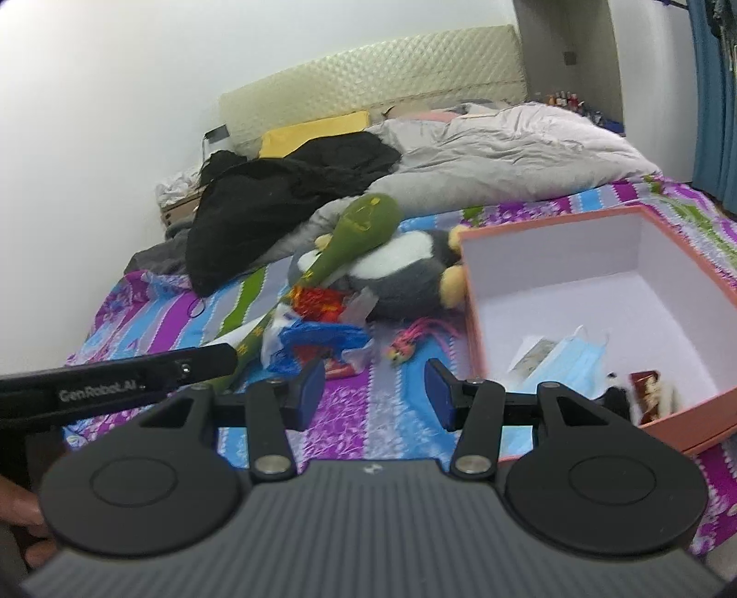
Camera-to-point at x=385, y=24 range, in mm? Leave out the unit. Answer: 1573
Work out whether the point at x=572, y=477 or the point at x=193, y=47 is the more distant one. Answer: point at x=193, y=47
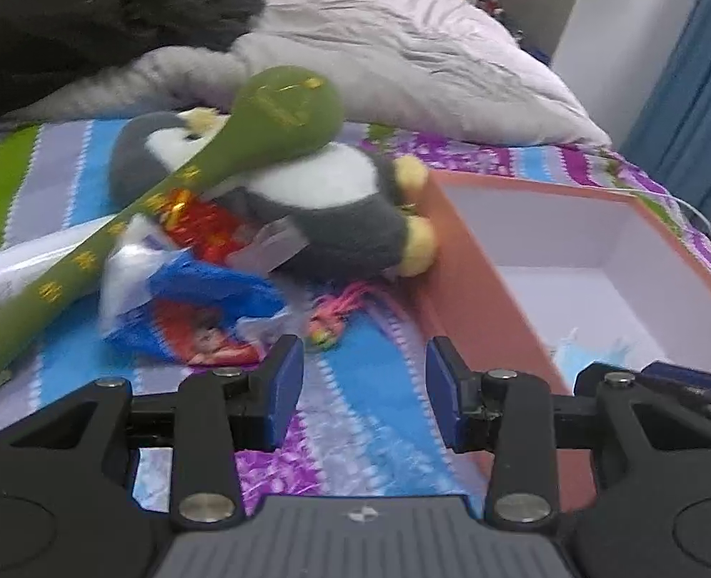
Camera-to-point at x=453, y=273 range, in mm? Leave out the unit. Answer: 467
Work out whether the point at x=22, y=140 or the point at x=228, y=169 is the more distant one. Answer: point at x=22, y=140
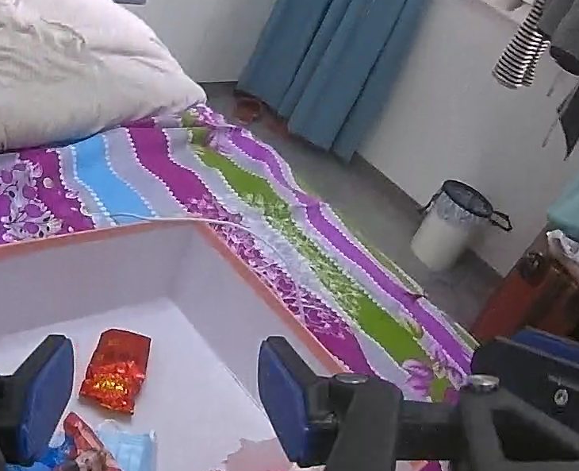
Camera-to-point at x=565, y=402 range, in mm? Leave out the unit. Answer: 178
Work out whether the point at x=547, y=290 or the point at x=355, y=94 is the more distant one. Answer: point at x=355, y=94
